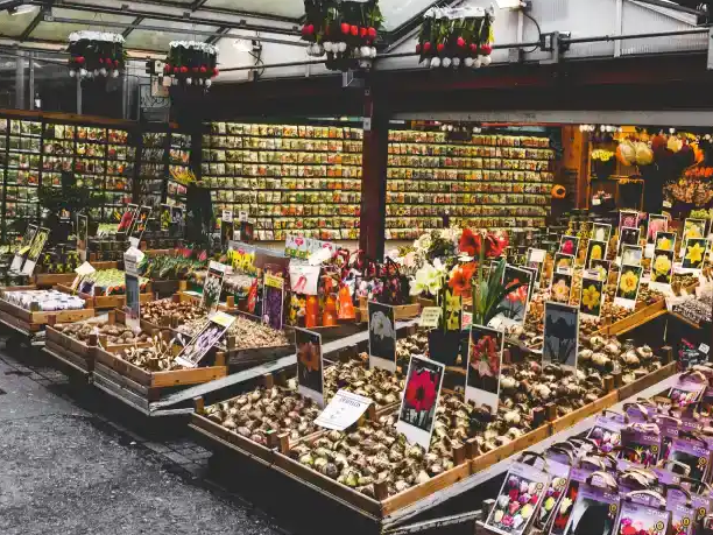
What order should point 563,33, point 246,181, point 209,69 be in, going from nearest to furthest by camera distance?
point 563,33, point 209,69, point 246,181

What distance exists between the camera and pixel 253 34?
1361 centimetres

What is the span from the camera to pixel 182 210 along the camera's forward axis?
14575 millimetres

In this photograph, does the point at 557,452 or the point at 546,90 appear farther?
the point at 546,90

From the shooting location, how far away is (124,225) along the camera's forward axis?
12.6 meters

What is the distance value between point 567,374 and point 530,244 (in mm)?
6593

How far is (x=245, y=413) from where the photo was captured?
613 cm

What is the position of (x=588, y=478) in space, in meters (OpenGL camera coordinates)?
(0.95, -0.86, -3.77)

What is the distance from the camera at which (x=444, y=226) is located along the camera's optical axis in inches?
606

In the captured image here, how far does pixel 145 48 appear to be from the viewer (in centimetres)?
1482

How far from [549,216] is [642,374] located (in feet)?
36.0

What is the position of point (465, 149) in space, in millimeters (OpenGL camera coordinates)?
(1879, 2030, -15893)

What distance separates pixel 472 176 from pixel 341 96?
4386mm

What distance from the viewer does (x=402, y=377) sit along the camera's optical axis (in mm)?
6421

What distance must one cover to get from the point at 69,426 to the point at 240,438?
7.56 feet

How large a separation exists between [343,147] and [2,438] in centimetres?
968

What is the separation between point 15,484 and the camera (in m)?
6.10

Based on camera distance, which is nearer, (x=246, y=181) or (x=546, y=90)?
(x=546, y=90)

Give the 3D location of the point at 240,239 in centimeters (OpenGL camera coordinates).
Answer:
(-138, 33, -1106)

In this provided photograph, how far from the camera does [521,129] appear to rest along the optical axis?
54.7 feet

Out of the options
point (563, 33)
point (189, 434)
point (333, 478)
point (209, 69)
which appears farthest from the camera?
point (209, 69)

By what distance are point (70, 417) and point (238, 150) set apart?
845 centimetres

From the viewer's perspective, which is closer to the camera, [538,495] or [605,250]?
[538,495]
